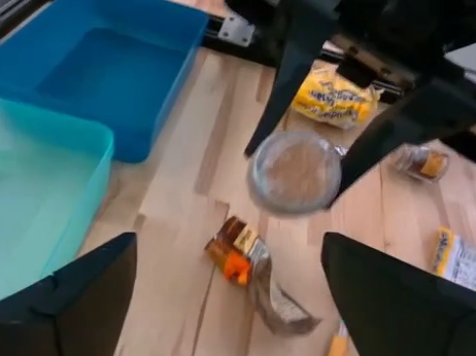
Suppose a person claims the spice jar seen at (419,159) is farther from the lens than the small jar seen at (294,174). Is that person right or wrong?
right

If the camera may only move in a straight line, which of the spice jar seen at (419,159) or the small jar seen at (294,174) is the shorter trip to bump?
the small jar

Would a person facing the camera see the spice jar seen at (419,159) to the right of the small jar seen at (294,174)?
no

